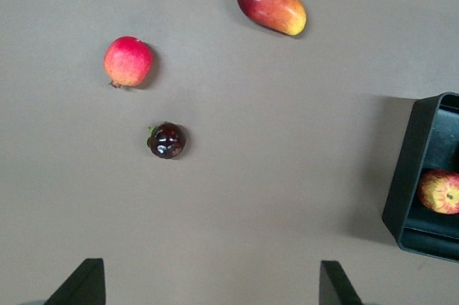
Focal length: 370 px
Query: Q: how far are the fingertips from the small dark round fruit? Answer in centimetres.
Result: 44.4 centimeters
